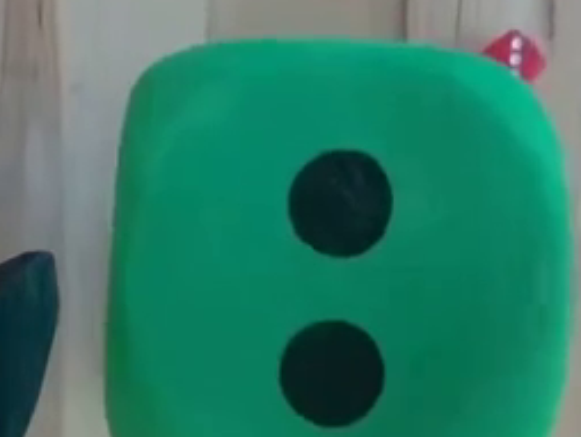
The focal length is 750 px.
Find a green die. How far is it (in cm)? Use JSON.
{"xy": [339, 266], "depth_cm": 12.0}
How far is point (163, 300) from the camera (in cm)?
11.9
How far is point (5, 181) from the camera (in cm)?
19.8
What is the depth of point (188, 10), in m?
0.202
